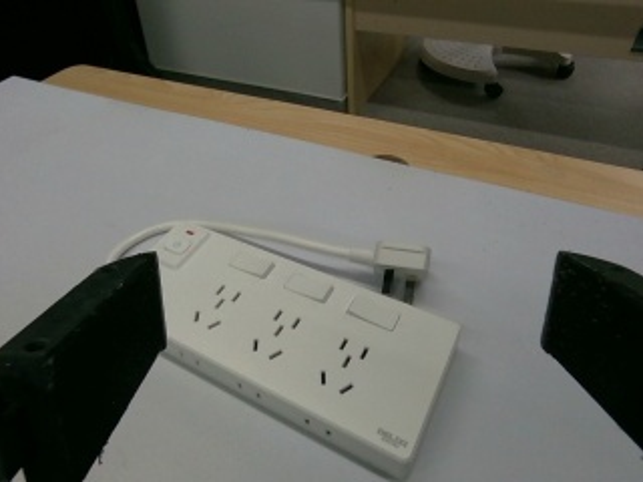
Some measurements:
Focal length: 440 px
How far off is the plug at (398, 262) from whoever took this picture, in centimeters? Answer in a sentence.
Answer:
The scene depth at the plug at (398, 262) is 27.8 centimeters.
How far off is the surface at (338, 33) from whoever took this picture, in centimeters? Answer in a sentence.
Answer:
The scene depth at the surface at (338, 33) is 142.6 centimeters.
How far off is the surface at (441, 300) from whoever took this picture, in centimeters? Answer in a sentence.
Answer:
The scene depth at the surface at (441, 300) is 29.4 centimeters.
